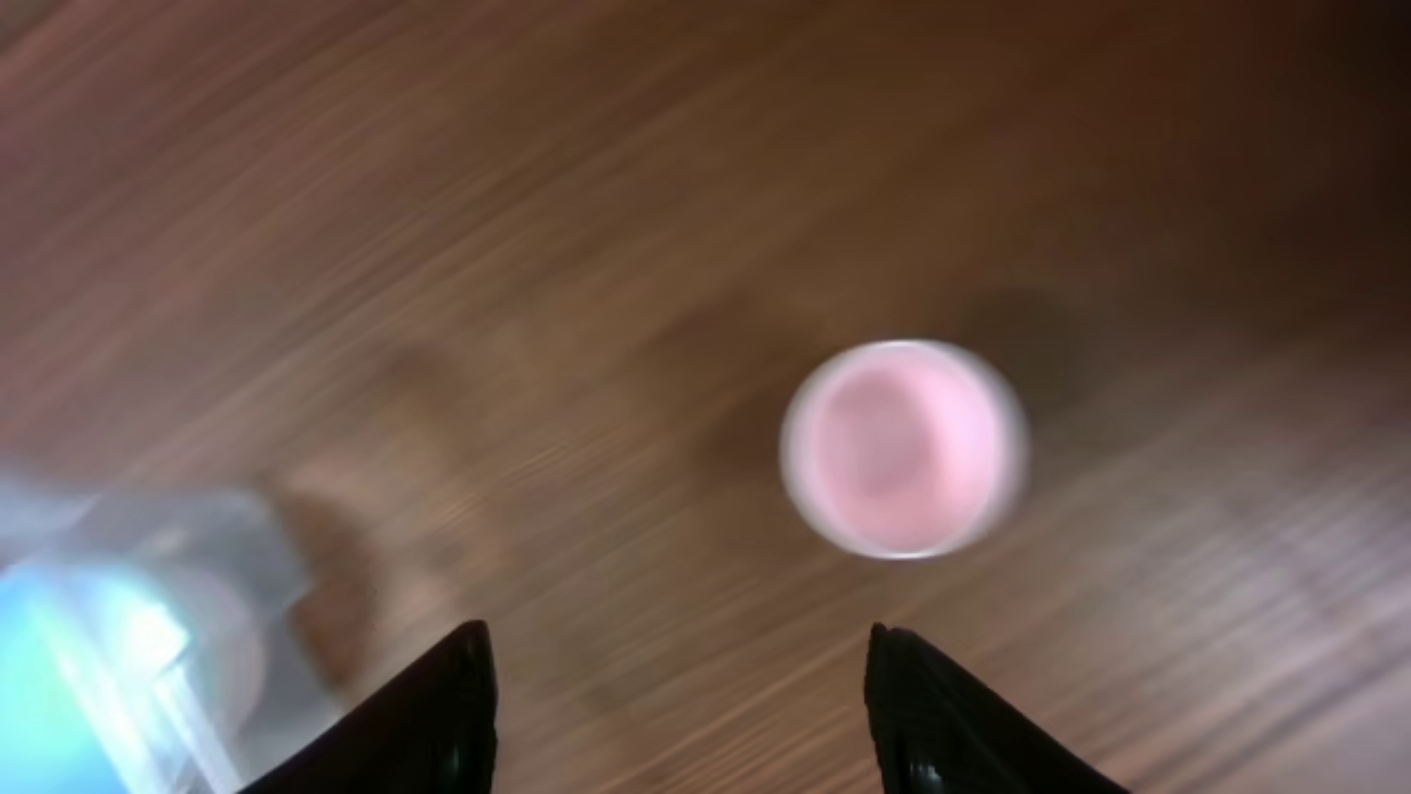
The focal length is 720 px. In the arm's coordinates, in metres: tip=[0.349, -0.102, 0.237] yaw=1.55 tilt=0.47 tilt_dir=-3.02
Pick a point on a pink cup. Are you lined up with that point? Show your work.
Pink cup: pixel (905, 444)
Spot straight below the gripper: (738, 486)
Gap right in the image: about 0.069 m
Gap up in the image: about 0.022 m
Image right, in the arm's axes = (cos(yaw), sin(yaw)) = (cos(1.55), sin(1.55)) = (0.021, 1.000)
Image up, in the arm's axes = (-sin(yaw), cos(yaw)) = (-1.000, 0.021)
Move = gap right * image right + gap up * image up = 0.069 * (0.021, 1.000) + 0.022 * (-1.000, 0.021) = (-0.021, 0.069) m
Goal = tip + move = (0.349, -0.102) + (-0.021, 0.069) = (0.328, -0.033) m
Length of the move = sqrt((-0.021)^2 + 0.069^2) = 0.072 m
Lined up (within 0.02 m)? 0.072 >= 0.02, so no
